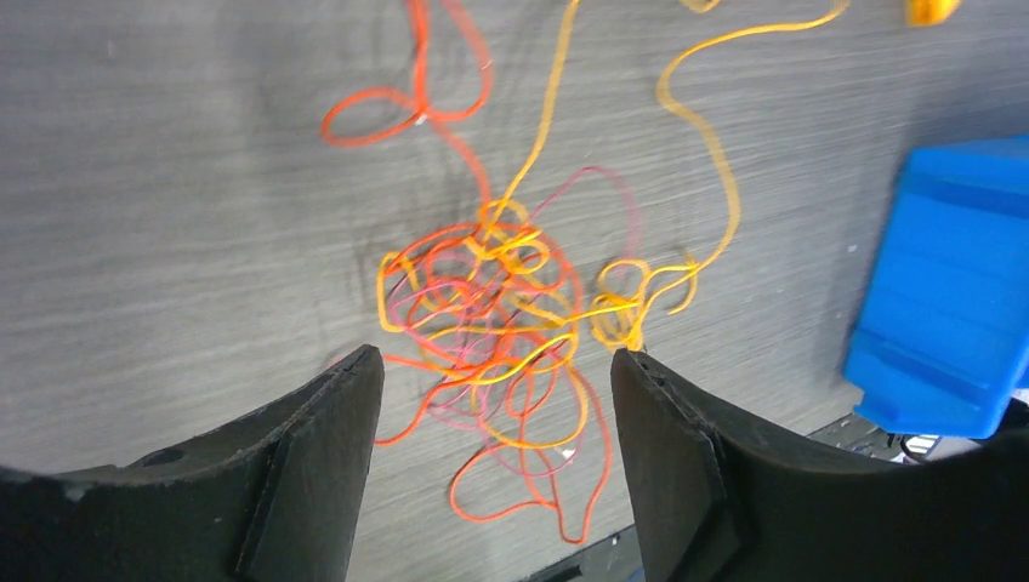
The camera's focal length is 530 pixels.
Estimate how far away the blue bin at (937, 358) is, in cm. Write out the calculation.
Physical size ≈ 21.9 cm
Edge pixels: (936, 148), (936, 433)
Size in the image = 433 − 148 = 285 px
Distance from the camera = focal length × physical size ÷ size in the image = 530 × 21.9 ÷ 285 = 40.7 cm
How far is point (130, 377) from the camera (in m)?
0.206
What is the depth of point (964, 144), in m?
0.413
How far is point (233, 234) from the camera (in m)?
0.204
